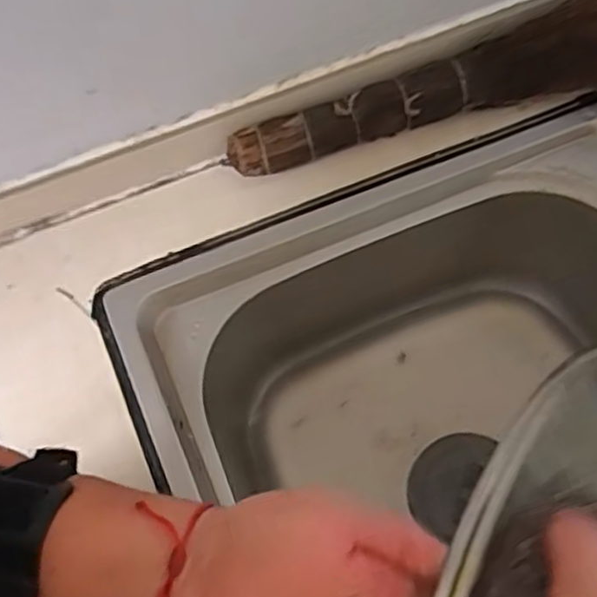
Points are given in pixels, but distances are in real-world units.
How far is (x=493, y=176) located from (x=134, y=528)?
38.3 centimetres

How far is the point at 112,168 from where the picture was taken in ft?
1.667

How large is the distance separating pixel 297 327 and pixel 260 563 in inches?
14.55

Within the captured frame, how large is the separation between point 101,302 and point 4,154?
111 mm

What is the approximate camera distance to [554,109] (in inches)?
21.45

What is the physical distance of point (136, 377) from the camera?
18.79 inches

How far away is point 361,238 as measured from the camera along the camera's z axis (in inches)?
20.61

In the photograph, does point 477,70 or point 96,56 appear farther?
point 477,70

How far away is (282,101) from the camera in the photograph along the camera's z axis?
1.698ft

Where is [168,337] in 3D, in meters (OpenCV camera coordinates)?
(-0.091, 0.029, 0.498)

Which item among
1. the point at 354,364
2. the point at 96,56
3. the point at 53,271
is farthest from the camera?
the point at 354,364

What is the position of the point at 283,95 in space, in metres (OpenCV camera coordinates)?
(-0.009, -0.144, 0.515)

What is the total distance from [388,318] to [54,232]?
0.975 feet

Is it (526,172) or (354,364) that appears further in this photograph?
(354,364)

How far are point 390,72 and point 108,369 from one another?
29.8 centimetres

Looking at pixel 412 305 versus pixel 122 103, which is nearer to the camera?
pixel 122 103

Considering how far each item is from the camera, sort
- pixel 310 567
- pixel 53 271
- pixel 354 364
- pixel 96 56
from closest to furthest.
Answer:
pixel 310 567
pixel 96 56
pixel 53 271
pixel 354 364

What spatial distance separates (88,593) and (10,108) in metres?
0.309

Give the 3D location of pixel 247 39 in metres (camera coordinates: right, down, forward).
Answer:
(-0.032, -0.168, 0.476)

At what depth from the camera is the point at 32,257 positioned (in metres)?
0.514

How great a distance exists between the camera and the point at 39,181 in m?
0.494

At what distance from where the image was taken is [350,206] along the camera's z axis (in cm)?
51.9

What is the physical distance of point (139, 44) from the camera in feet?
1.482
